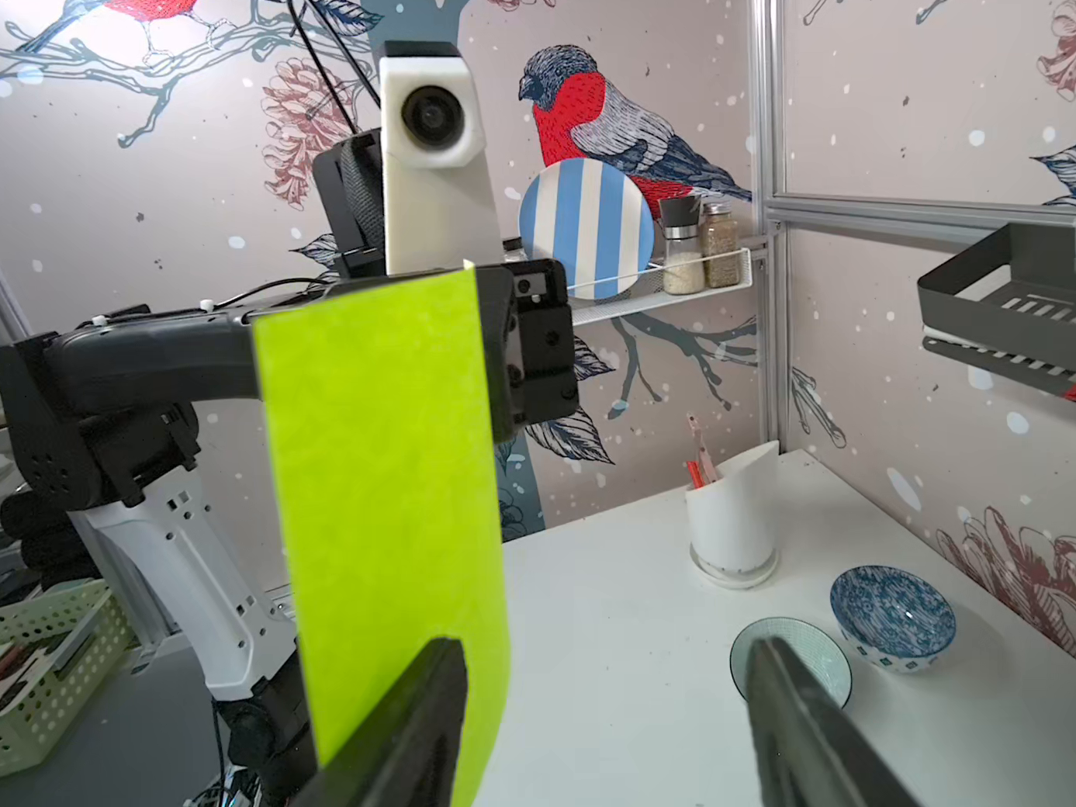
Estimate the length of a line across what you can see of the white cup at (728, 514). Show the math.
Physical span: about 10.5 cm
Opposite edges: (688, 514), (773, 514)
Span in pixels = 773 - 688 = 85 px
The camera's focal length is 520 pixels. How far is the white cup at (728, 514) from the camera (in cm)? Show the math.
Depth = focal length * physical span / span in pixels = 520 * 10.5 / 85 = 64.2 cm
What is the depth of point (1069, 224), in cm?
43.5
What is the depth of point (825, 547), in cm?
72.8
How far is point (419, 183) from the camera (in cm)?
20.7
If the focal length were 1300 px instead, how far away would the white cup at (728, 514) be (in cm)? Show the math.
Depth = focal length * physical span / span in pixels = 1300 * 10.5 / 85 = 160.6 cm
